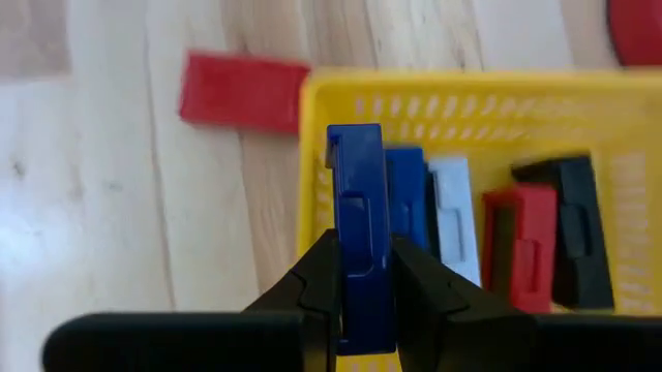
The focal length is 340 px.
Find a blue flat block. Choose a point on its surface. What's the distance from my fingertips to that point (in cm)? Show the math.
Where the fingertips would meet: pixel (364, 245), depth ≈ 10.9 cm
Blue flat block: pixel (356, 177), depth ≈ 9.3 cm
Forward = object depth - fingertip depth = 9.3 - 10.9 = -1.6 cm
Right of the fingertips ≈ -0.4 cm
Down from the fingertips ≈ -2.2 cm
Straight-line distance = sqrt(forward^2 + right^2 + down^2) = sqrt((-1.6)^2 + (-0.4)^2 + (-2.2)^2) = 2.7 cm
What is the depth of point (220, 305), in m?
0.168
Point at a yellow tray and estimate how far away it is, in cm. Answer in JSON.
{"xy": [579, 88], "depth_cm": 11.3}
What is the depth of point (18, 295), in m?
0.175
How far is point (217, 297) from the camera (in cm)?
16.9
